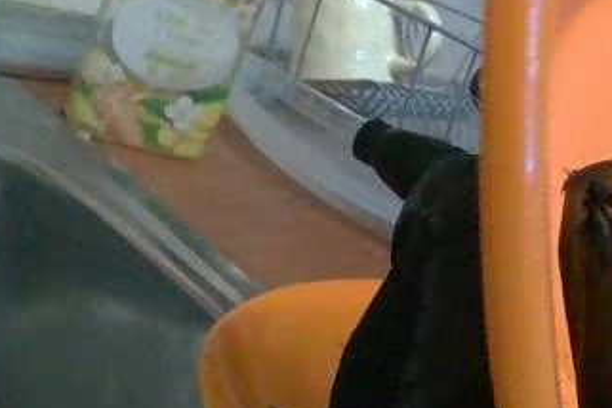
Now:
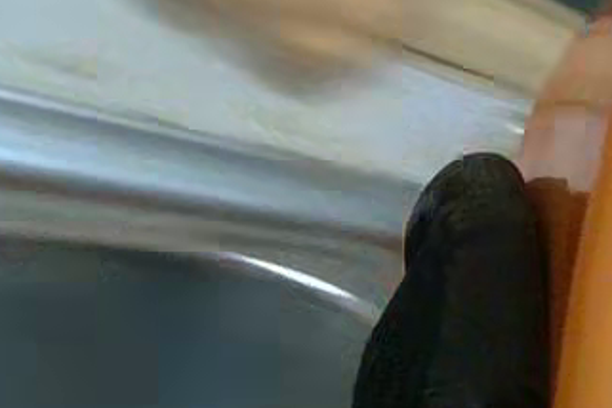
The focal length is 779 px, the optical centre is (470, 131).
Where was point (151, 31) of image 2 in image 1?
out of view
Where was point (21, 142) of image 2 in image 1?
out of view
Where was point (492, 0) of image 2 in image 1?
out of view
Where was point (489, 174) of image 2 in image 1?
on the gripper
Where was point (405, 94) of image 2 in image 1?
out of view
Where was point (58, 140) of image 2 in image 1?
out of view
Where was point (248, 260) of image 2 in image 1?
out of view
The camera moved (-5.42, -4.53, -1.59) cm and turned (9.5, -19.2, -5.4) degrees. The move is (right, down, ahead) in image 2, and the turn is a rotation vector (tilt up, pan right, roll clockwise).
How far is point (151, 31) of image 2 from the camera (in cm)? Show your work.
Match in image 1: out of view, so can't triangulate
Depth ≈ 40.2 cm
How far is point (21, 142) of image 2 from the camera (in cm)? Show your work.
Match in image 1: out of view, so can't triangulate
Depth ≈ 35.9 cm
